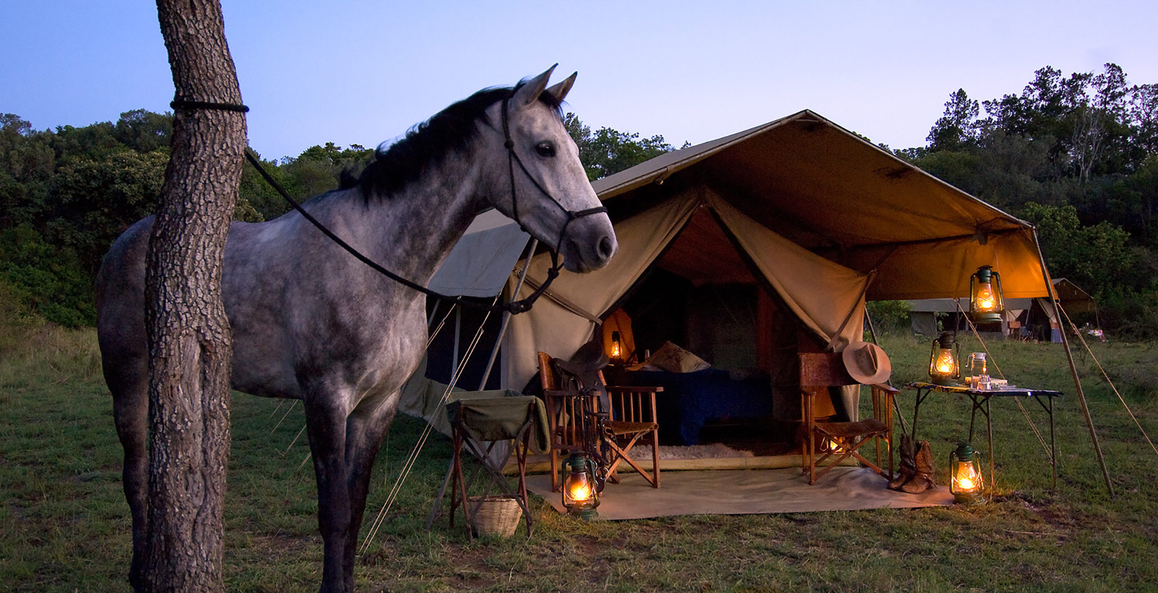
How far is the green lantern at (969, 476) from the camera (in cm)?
471.1
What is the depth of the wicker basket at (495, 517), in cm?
402.0
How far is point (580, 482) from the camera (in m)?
4.438
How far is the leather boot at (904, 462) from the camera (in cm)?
517.2
